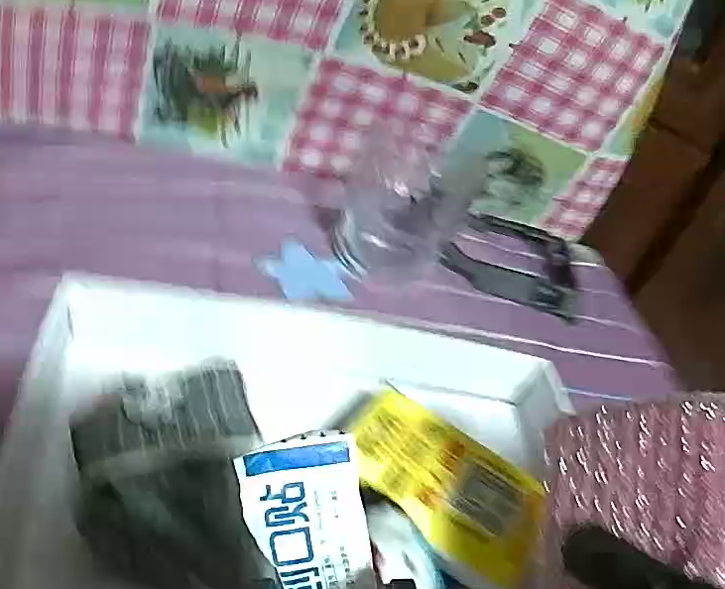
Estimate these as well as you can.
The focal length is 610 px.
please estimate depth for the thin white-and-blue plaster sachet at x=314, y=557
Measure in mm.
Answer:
122 mm
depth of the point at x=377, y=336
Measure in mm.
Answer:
320 mm
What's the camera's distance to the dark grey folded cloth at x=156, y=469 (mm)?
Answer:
198 mm
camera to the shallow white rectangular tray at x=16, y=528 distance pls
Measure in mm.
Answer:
199 mm
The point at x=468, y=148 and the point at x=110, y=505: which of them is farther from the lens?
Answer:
the point at x=468, y=148
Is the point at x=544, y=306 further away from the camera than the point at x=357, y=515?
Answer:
yes
